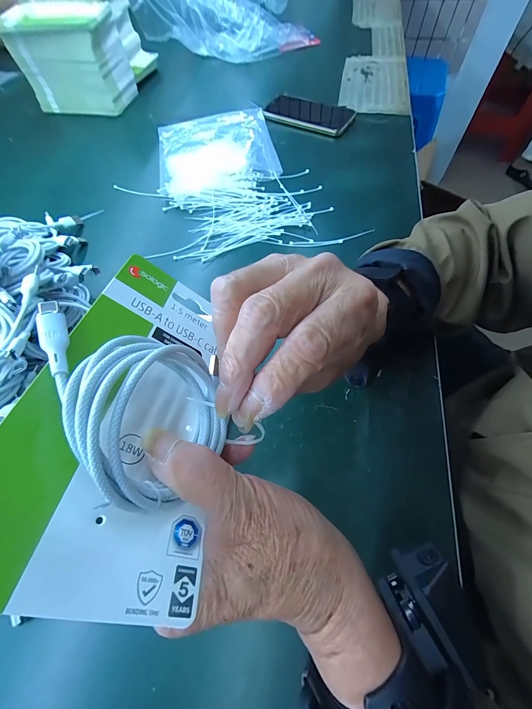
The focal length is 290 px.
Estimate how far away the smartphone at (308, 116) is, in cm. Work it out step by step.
Edge pixels: (264, 107), (350, 124)
True size across the view ≈ 16.3 cm
Size in pixels = √((350 - 264)² + (124 - 107)²) = 88 px
Distance from the camera = focal length × true size / size in pixels = 290 × 16.3 / 88 = 53.7 cm
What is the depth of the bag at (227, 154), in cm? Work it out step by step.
Edge pixels: (159, 164), (271, 139)
True size across the view ≈ 19.5 cm
Size in pixels = √((271 - 159)² + (164 - 139)²) = 115 px
Distance from the camera = focal length × true size / size in pixels = 290 × 19.5 / 115 = 49.2 cm
